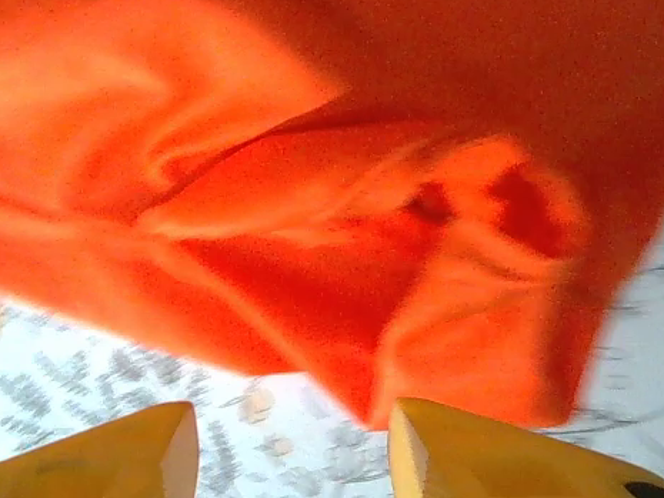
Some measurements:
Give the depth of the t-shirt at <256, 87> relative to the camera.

Around 180 millimetres.

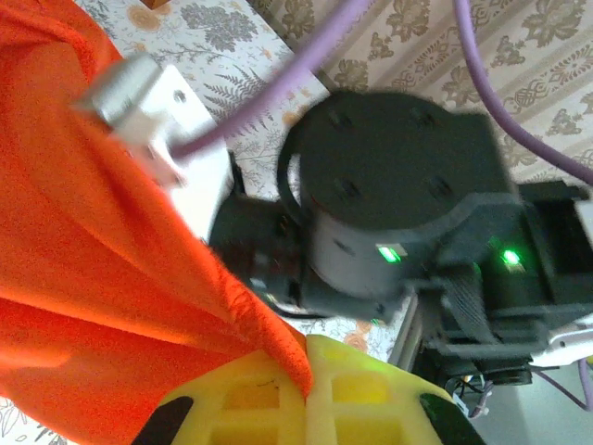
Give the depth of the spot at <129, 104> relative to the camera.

Around 129 millimetres.

